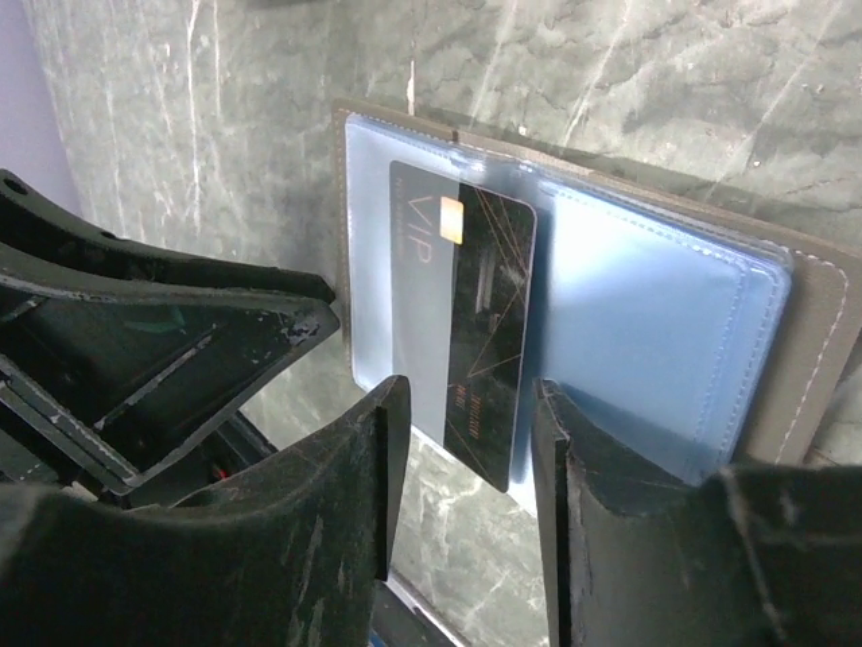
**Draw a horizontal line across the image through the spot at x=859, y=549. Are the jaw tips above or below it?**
Above

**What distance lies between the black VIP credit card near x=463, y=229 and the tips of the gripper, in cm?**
Approximately 4.2 cm

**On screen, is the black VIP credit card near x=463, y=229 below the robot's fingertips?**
No

